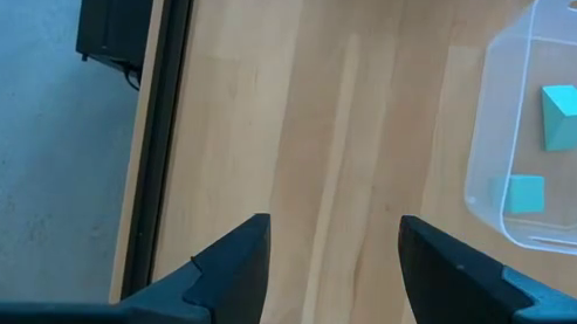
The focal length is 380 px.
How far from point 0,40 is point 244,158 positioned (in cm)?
127.4

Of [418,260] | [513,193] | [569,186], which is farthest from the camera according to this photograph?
[569,186]

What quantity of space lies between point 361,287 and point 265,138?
0.546ft

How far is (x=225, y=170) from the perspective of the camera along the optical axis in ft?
1.173

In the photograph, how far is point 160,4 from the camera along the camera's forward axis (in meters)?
0.346

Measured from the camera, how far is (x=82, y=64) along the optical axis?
3.944 ft

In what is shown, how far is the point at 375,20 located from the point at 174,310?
34.8cm

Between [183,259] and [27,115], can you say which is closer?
[183,259]

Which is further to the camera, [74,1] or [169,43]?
[74,1]

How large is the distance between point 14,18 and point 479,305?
1.531 m

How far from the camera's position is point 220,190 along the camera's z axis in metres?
0.358

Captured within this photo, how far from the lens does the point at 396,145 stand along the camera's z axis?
35.2cm

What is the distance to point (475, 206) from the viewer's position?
334 mm

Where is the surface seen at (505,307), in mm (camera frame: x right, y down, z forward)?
(34, 23, 58)

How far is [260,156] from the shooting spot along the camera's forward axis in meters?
0.357

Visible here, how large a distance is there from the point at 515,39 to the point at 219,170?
0.274 m

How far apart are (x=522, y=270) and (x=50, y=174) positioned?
129.0 cm

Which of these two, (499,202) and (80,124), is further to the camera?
(80,124)

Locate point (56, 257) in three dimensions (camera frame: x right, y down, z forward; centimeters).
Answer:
(-72.5, 30.1, 119.7)

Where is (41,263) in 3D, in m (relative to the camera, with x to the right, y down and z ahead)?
(-0.774, 0.320, 1.200)

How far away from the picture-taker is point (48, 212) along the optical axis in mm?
1201

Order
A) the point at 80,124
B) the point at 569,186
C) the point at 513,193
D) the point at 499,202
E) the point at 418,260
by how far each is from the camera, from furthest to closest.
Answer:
the point at 80,124
the point at 569,186
the point at 513,193
the point at 499,202
the point at 418,260

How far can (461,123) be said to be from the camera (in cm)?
35.0
